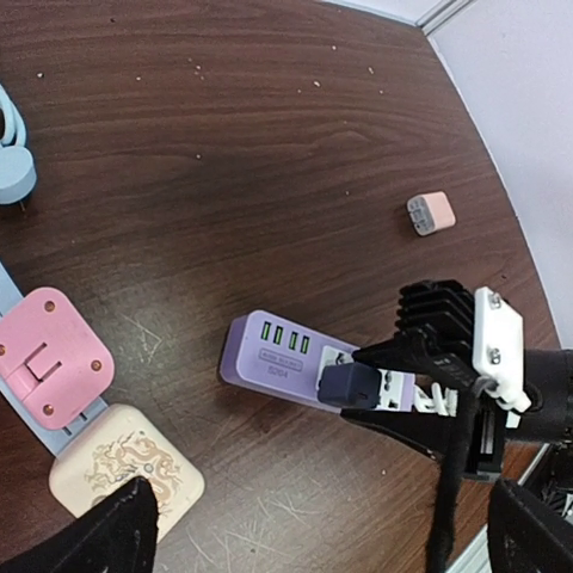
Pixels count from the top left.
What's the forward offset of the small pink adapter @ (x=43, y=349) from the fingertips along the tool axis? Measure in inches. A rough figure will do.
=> Looks like 3 inches.
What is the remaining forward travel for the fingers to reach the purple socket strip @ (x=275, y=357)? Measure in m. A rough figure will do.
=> Close to 0.16 meters.
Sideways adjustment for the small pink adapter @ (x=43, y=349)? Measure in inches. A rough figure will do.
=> 6 inches to the left, more or less.
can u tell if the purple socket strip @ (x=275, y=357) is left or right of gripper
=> That's left.
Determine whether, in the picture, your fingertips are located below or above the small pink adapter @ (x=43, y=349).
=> In the picture, the fingertips are below the small pink adapter @ (x=43, y=349).
